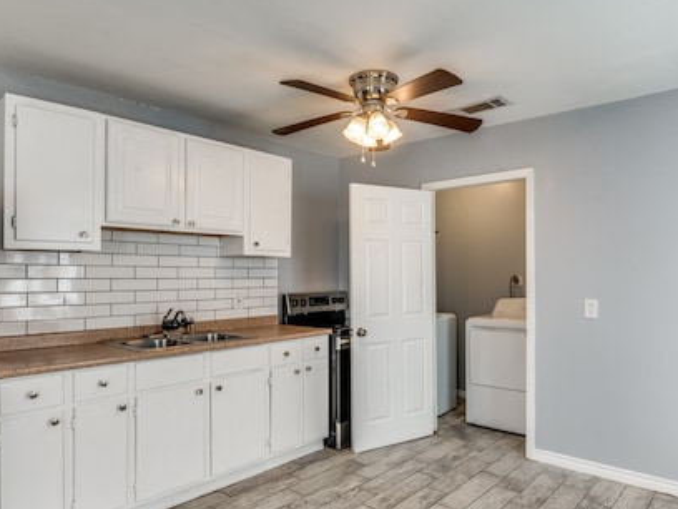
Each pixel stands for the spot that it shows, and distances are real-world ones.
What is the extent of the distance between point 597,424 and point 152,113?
372cm

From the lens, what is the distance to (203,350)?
294 cm

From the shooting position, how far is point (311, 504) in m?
2.84

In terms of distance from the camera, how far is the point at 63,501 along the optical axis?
7.65 ft

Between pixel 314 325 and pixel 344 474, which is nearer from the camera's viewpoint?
pixel 344 474

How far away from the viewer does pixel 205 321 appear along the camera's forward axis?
147 inches

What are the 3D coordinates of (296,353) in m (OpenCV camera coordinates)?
(-0.31, 0.73, 3.55)

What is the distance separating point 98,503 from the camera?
245cm

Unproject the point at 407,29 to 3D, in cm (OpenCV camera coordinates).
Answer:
(32, -104, 240)

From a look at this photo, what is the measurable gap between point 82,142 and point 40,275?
0.81m

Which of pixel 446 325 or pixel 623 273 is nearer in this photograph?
pixel 623 273

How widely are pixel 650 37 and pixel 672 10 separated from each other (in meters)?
0.26

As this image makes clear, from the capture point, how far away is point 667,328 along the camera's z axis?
122 inches

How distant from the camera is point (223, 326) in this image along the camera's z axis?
12.6ft

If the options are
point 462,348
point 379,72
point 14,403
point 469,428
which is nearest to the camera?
point 14,403

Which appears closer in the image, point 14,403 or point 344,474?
point 14,403

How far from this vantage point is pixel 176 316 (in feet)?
11.2

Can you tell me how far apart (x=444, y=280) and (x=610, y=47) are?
3460 mm

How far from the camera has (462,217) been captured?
567 cm

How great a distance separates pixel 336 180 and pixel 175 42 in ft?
8.37

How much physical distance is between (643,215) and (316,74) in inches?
88.2

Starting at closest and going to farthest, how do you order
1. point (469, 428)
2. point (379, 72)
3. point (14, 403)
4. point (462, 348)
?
point (14, 403)
point (379, 72)
point (469, 428)
point (462, 348)

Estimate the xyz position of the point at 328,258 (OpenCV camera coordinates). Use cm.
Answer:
(-11, 5, 482)
